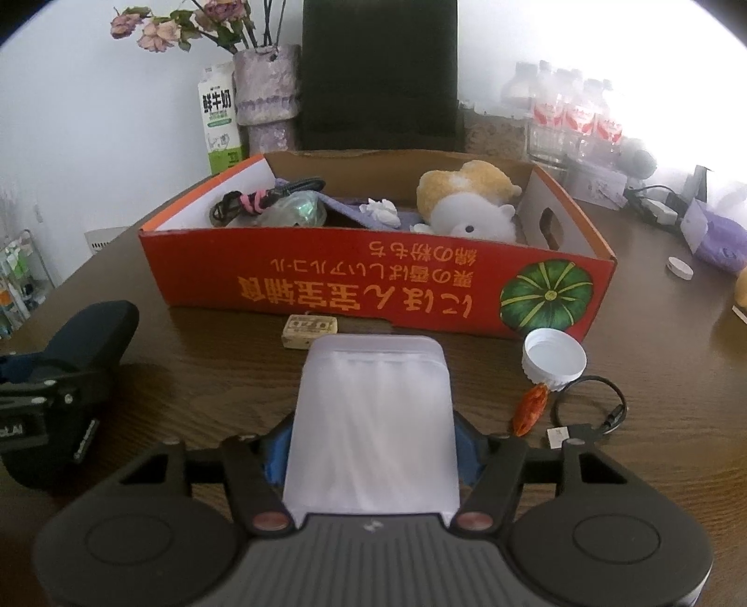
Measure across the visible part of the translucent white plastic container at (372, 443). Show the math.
Real size: about 5.5 cm
Opposite edges: (293, 429), (454, 429)
Size in pixels = 454 - 293 = 161 px
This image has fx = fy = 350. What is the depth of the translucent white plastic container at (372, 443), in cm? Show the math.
Distance = focal length * real size / size in pixels = 350 * 5.5 / 161 = 12.0 cm
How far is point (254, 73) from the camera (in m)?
0.44
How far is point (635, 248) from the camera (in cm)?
34.3
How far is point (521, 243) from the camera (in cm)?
32.3
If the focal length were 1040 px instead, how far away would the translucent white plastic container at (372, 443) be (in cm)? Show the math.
Distance = focal length * real size / size in pixels = 1040 * 5.5 / 161 = 35.5 cm
